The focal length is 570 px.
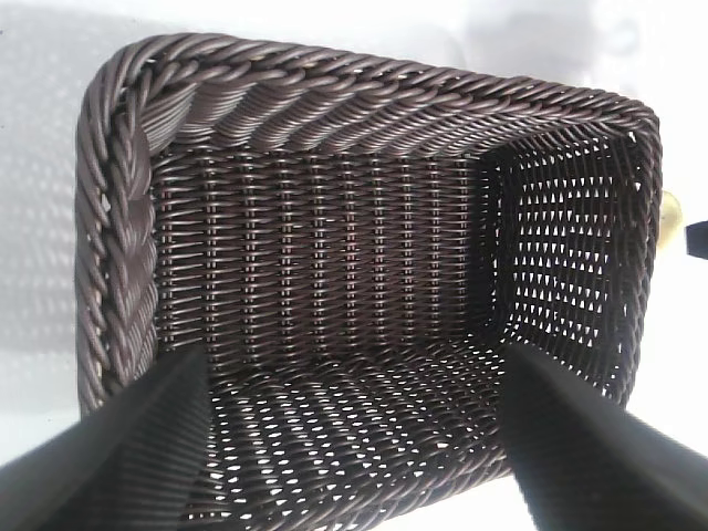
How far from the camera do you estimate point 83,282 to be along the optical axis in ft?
0.55

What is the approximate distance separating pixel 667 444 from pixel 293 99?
0.16 meters

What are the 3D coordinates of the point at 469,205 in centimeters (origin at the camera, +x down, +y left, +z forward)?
(-2.8, -6.6, 34.6)

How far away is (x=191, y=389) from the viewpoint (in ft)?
0.33

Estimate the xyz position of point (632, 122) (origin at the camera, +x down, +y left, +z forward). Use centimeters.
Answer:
(-6.2, -12.9, 27.4)

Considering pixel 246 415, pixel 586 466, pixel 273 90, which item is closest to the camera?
pixel 586 466

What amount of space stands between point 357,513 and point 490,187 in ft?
0.68

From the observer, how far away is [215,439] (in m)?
0.25

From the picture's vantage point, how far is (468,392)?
0.989 feet

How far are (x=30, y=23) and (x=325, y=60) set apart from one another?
13.4 cm

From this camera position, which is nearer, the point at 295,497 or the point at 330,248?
the point at 295,497

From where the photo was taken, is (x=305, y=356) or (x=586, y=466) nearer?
(x=586, y=466)

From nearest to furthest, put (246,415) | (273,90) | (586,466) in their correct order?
(586,466) → (273,90) → (246,415)

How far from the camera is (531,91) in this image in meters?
0.24

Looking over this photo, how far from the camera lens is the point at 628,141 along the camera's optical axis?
280mm

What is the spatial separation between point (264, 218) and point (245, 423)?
9.7 centimetres

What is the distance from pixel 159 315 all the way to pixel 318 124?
0.11m

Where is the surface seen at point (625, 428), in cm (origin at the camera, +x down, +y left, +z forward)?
(2.8, -4.1, 9.0)

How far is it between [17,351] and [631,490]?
0.828ft

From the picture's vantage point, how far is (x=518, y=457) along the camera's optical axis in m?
0.12

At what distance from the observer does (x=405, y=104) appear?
22.0 cm

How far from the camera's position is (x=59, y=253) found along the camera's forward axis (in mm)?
253
